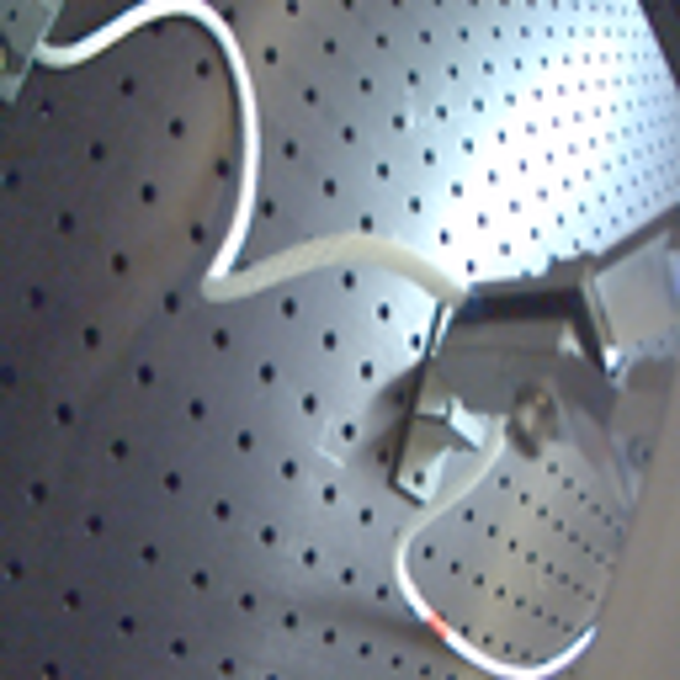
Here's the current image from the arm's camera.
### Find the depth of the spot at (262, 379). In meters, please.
The camera is 0.255 m from the spot at (262, 379).

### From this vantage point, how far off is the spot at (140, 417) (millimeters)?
I'd say 211 mm.

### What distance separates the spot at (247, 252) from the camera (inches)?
The depth is 9.5 in.

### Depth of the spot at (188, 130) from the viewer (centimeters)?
About 22.3 cm from the camera.

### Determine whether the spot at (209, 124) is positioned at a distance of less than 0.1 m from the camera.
no

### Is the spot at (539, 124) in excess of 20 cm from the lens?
yes

